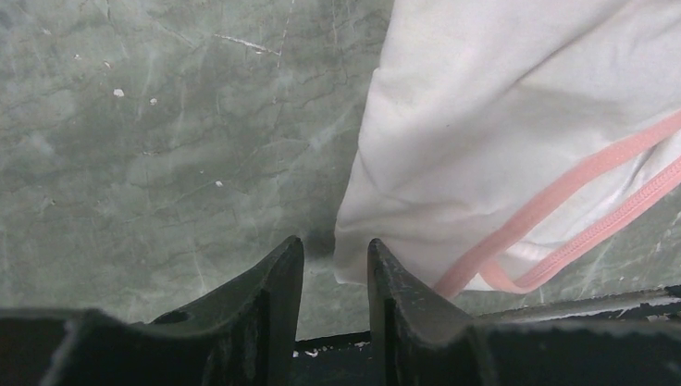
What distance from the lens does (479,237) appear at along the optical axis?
0.164 m

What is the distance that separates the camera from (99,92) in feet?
0.445

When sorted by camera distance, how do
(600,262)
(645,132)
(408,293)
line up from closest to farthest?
(408,293) < (645,132) < (600,262)

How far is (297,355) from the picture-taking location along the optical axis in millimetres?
186

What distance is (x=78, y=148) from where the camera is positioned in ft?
0.467

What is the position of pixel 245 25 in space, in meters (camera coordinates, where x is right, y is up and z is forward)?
(-0.031, 0.054, 0.131)

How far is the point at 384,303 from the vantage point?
3.37 inches

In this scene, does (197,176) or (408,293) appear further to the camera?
(197,176)

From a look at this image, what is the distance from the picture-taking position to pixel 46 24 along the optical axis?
0.416 feet

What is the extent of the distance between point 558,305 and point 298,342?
125 mm

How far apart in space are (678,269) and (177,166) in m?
0.229

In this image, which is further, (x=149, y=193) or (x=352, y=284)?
(x=352, y=284)

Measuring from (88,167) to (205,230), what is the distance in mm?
47

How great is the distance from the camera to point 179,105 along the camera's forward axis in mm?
139

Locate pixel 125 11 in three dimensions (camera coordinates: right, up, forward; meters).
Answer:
(-0.068, 0.057, 0.127)

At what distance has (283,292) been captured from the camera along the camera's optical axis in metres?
0.104

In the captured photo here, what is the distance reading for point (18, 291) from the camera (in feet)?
0.536

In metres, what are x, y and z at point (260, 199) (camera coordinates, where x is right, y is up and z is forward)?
(-0.031, -0.003, 0.155)

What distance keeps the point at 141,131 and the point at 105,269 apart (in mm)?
62

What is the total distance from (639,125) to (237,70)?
0.148 m

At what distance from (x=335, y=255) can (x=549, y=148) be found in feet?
0.307

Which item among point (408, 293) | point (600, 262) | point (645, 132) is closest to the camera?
point (408, 293)

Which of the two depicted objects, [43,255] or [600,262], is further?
[600,262]
